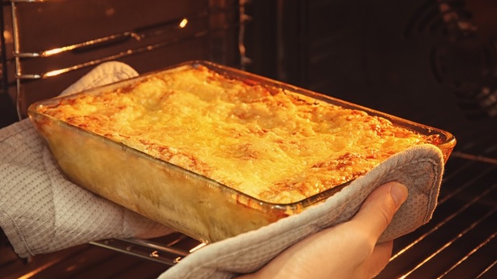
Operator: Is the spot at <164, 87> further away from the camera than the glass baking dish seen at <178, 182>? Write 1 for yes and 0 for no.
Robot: 1
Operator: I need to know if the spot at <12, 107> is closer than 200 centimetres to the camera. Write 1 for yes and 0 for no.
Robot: 1
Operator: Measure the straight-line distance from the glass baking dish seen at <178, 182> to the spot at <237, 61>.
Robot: roughly 38.7 centimetres
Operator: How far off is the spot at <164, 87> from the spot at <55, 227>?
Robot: roughly 19.1 centimetres
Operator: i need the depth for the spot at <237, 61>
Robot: roughly 128.0 centimetres
